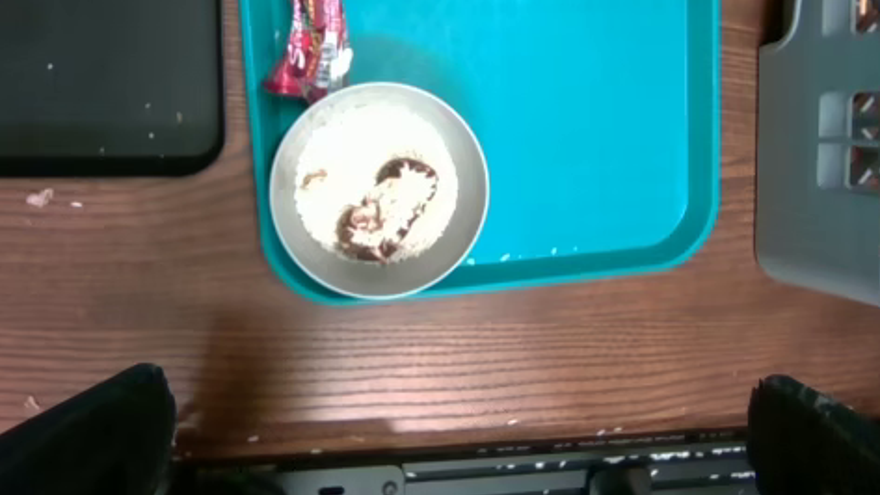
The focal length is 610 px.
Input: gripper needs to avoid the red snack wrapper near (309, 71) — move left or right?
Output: right
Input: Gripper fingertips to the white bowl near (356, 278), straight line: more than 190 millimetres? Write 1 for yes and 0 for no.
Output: 1
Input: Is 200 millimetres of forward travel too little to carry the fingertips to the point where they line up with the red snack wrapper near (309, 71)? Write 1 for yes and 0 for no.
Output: 1
